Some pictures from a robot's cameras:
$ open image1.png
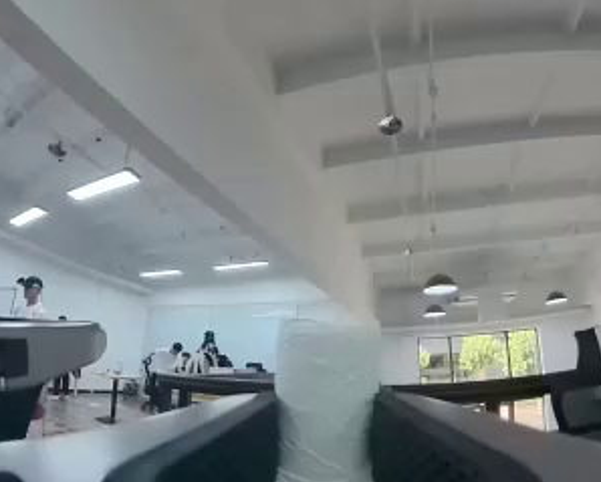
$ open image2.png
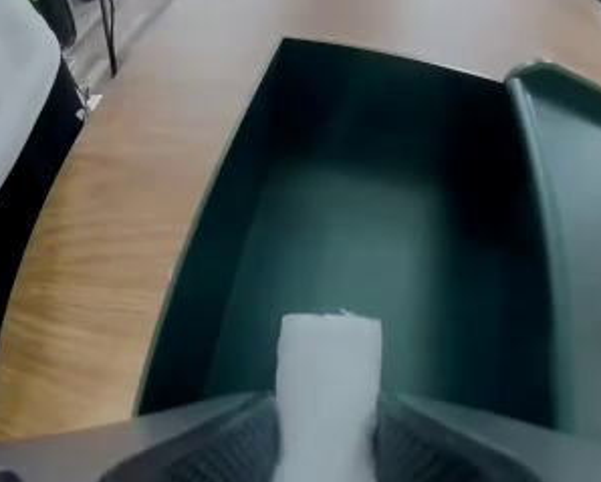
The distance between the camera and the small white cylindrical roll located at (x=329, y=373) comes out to 0.10 m.
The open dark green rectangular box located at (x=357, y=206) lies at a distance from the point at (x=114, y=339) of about 0.14 m.
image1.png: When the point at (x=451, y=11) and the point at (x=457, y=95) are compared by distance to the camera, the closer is the point at (x=451, y=11).
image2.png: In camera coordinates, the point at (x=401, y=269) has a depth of 0.15 m.
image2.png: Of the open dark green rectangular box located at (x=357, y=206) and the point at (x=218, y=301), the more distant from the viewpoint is the open dark green rectangular box located at (x=357, y=206).
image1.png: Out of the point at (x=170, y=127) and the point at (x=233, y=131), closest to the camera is the point at (x=170, y=127).
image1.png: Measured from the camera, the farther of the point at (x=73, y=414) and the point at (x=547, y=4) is the point at (x=73, y=414).
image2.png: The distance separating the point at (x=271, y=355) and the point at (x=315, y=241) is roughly 0.06 m.
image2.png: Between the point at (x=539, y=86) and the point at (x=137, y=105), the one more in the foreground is the point at (x=539, y=86).
